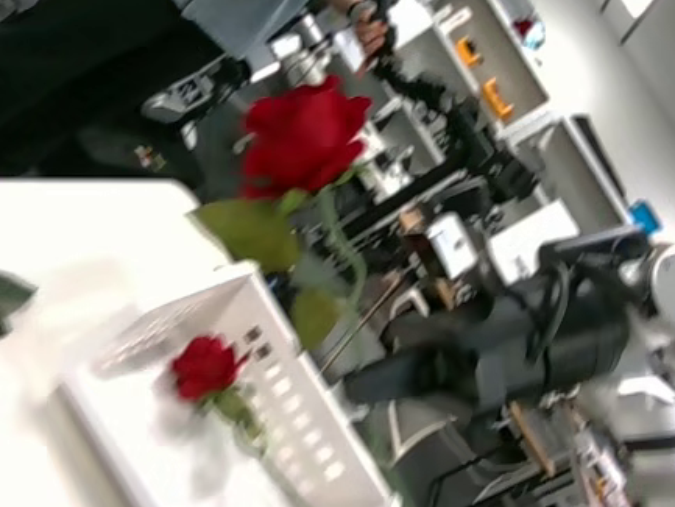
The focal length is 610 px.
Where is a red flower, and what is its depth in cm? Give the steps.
Pixel: (206, 365)
Opposite edges: (180, 397), (227, 345)
Size in pixels = sqrt((227 - 180)**2 + (397 - 345)**2) = 70 px
Real size ~ 7.5 cm
Depth = focal length * real size / size in pixels = 610 * 7.5 / 70 = 65.4 cm
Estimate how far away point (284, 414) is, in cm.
77.1
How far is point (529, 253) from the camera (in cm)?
292.8
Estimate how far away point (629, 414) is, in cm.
46.0
